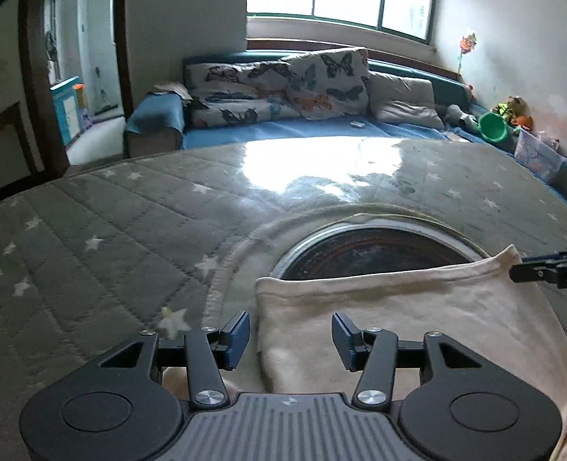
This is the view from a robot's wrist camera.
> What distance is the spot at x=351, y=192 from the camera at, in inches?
Maybe 13.0 inches.
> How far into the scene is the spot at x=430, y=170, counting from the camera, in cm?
About 39.9 centimeters.
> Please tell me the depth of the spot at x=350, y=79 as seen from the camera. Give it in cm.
Depth: 154.9 centimeters.
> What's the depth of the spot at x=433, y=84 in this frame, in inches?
Its depth is about 69.2 inches.
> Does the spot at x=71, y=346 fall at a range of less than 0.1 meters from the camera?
No
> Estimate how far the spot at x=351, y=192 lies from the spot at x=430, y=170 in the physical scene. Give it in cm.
That's roughly 17.8 centimeters.
